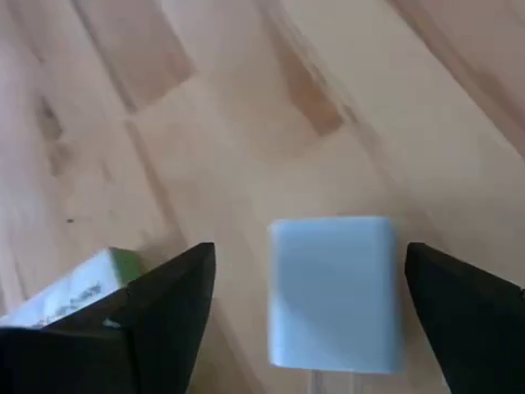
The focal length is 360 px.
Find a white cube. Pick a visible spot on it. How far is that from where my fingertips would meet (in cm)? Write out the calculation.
Where the fingertips would meet: pixel (319, 262), depth ≈ 11.0 cm
White cube: pixel (330, 290), depth ≈ 10.3 cm
Ahead = object depth - fingertip depth = 10.3 - 11.0 = -0.7 cm
Right of the fingertips ≈ 0.3 cm
Down from the fingertips ≈ 0.7 cm
Total distance = √(ahead² + right² + down²) = √((-0.7)² + 0.3² + 0.7²) = 1.0 cm
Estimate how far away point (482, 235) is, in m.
0.122
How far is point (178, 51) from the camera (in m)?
0.172
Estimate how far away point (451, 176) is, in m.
0.129
